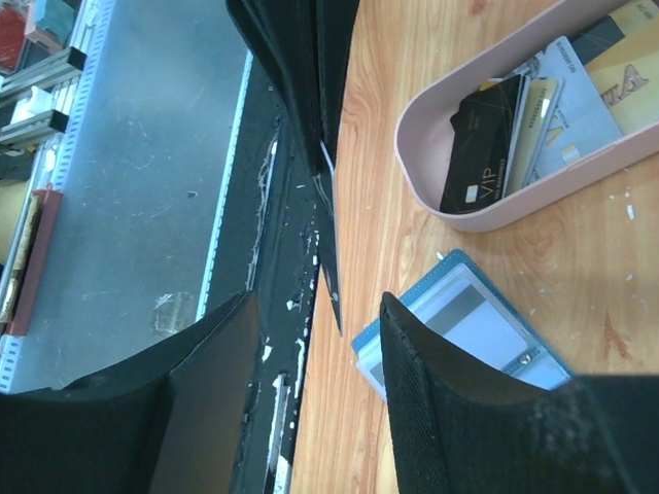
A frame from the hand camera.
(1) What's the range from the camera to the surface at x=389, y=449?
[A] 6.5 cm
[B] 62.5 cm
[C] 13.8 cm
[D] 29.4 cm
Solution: D
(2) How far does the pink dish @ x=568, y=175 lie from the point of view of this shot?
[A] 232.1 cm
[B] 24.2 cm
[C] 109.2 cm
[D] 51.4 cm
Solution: B
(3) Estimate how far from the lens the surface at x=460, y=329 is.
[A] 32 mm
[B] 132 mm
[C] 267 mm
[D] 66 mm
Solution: C
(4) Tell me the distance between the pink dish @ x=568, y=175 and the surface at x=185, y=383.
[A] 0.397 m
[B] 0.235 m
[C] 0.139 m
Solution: B
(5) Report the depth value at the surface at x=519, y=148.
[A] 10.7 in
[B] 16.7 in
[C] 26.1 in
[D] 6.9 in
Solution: A
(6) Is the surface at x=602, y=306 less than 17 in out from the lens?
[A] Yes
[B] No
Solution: A
